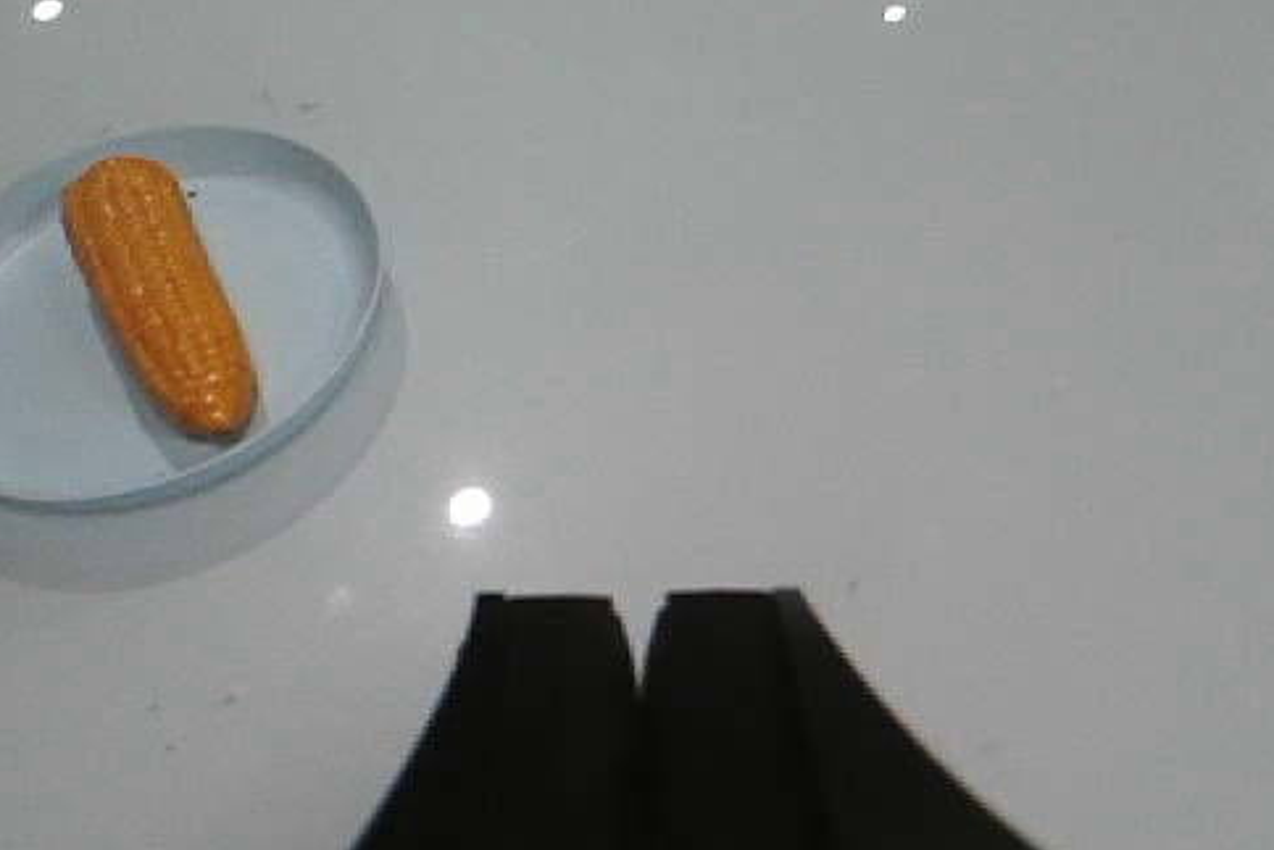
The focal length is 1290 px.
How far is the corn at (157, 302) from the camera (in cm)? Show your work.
Real size ≈ 4.1 cm
Endpoints: (109, 323), (218, 276)
Size in pixels = √((218 − 109)² + (323 − 276)²) = 119 px
Distance = focal length × real size / size in pixels = 1290 × 4.1 / 119 = 44.4 cm
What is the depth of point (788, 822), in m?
0.087
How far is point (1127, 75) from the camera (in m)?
0.560
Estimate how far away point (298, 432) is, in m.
0.470
